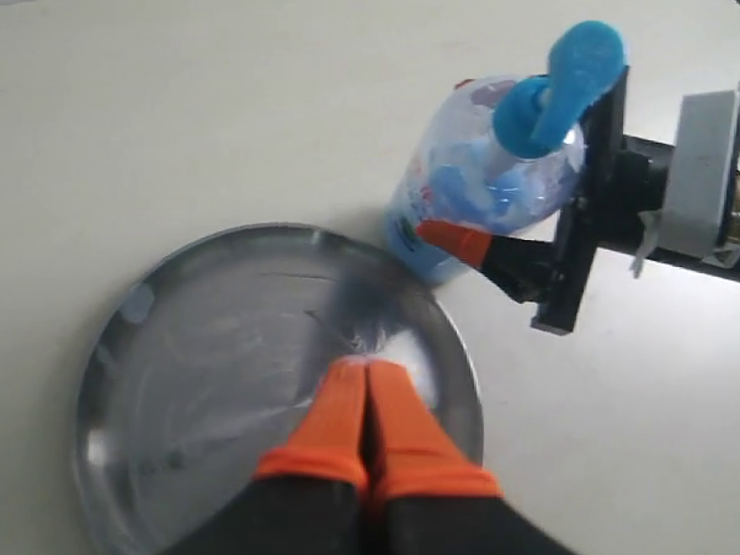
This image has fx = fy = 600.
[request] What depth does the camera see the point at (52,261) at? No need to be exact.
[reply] 0.40 metres.
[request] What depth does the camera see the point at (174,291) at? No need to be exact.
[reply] 0.40 metres.
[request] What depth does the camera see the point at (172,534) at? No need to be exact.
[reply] 0.35 metres.
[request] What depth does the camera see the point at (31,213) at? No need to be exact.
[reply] 0.41 metres.
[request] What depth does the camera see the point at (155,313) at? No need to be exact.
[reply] 0.39 metres.
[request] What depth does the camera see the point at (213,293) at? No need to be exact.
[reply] 0.41 metres.
